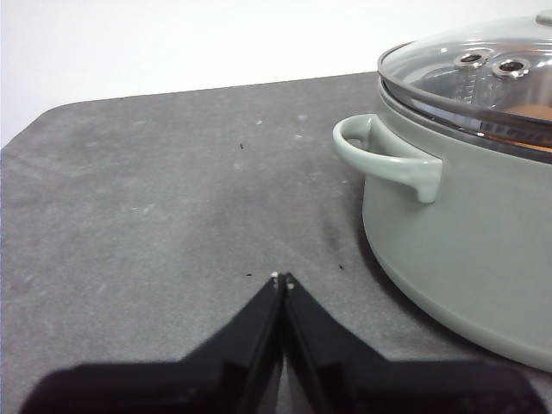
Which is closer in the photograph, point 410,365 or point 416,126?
point 410,365

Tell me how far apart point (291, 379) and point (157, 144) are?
0.470m

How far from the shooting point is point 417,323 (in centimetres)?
25.6

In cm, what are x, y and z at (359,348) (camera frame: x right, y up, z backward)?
(1.6, -3.0, -8.3)

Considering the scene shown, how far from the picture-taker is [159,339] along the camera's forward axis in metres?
0.259

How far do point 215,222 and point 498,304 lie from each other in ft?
0.800

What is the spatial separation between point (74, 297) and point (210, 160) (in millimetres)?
227

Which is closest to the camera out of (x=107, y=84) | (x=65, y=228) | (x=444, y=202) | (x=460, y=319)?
(x=444, y=202)

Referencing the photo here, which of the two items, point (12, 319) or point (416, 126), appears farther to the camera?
point (12, 319)

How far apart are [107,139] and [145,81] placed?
20.1 centimetres

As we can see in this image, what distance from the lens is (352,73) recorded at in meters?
0.745

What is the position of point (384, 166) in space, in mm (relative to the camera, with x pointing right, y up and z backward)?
(51, 20, -195)

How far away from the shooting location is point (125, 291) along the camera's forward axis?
11.72 inches

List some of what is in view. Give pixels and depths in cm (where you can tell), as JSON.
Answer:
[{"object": "lid", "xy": [483, 72]}, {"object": "potato", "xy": [536, 113]}, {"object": "pot", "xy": [466, 234], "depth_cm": 19.3}]

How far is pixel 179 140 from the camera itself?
1.747ft

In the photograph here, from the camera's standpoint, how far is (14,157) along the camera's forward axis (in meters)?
0.519

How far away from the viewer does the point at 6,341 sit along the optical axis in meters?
0.265

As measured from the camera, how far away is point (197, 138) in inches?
20.93
